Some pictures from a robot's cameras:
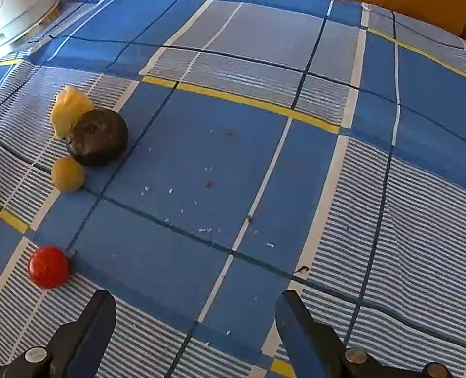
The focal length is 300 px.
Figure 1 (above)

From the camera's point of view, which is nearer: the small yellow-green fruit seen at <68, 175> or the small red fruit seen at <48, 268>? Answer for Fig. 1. The small red fruit.
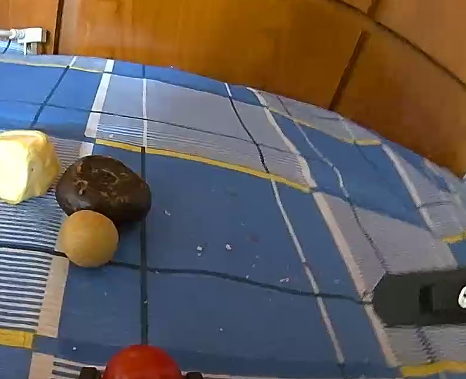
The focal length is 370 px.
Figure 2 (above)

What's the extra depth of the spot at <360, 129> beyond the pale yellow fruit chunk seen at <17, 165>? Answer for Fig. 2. 33.8 cm.
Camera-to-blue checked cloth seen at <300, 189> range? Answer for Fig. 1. 18.4 cm.
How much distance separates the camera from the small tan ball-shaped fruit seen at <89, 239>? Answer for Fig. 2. 14.0 cm.
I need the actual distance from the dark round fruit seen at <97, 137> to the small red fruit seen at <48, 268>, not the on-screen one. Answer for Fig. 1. 9.1 cm.
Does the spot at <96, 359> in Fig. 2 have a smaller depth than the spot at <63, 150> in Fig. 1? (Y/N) Y.
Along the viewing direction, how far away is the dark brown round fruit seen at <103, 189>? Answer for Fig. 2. 16.1 cm.
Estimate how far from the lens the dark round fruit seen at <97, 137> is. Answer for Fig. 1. 18.7 cm.
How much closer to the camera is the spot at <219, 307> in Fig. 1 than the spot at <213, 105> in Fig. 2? 21.1 cm.
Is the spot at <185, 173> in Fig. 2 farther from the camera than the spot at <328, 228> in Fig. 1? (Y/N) Y.
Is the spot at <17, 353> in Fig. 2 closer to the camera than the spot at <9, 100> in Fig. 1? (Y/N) Y.
